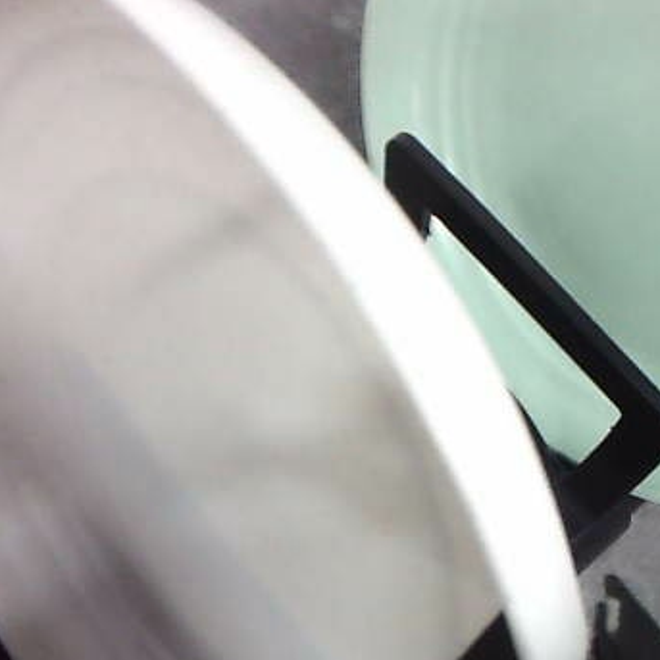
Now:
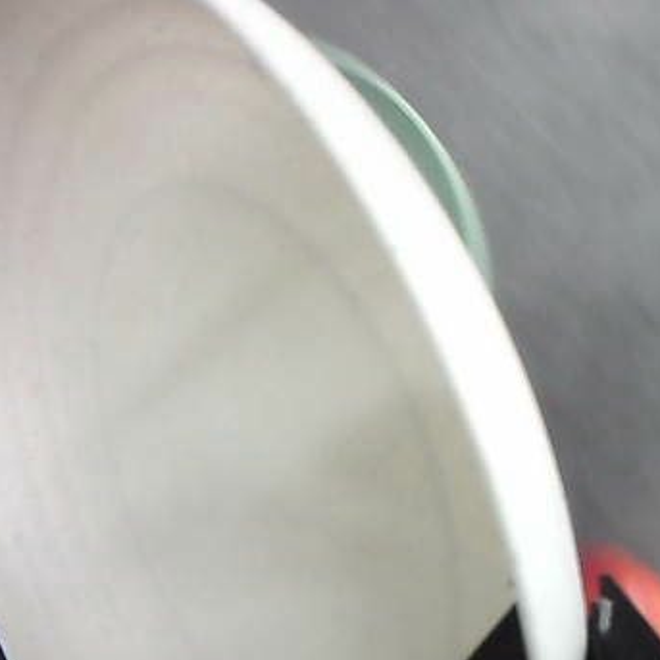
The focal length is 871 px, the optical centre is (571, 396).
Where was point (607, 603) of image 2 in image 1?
on the gripper
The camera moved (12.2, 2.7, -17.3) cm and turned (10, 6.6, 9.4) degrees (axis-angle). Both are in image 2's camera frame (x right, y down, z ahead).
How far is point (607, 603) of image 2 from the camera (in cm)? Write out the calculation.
In image 1: it moves with the camera, so can't triangulate
Estimated depth ≈ 11.7 cm
